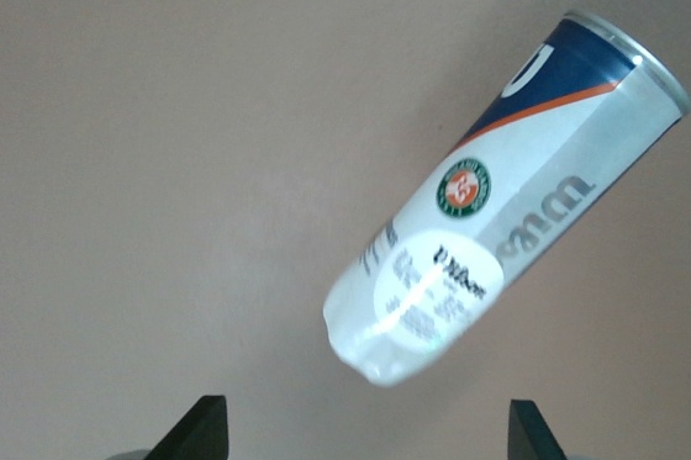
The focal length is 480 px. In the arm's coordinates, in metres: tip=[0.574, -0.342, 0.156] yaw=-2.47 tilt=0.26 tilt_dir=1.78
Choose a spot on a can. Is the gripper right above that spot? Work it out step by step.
Can: pixel (594, 99)
Spot straight below the gripper: (395, 325)
Gap right in the picture ~ 0.081 m
Gap up in the picture ~ 0.105 m
Picture right, in the arm's axes = (cos(yaw), sin(yaw)) = (cos(-2.47), sin(-2.47)) = (-0.783, -0.622)
Picture up, in the arm's axes = (-sin(yaw), cos(yaw)) = (0.622, -0.783)
Move = gap right * picture right + gap up * picture up = 0.081 * (-0.783, -0.622) + 0.105 * (0.622, -0.783) = (0.002, -0.133) m
Goal = tip + move = (0.574, -0.342) + (0.002, -0.133) = (0.576, -0.475) m
Length of the move = sqrt(0.002**2 + (-0.133)**2) = 0.133 m
Lined up (within 0.02 m)? 0.133 >= 0.02, so no
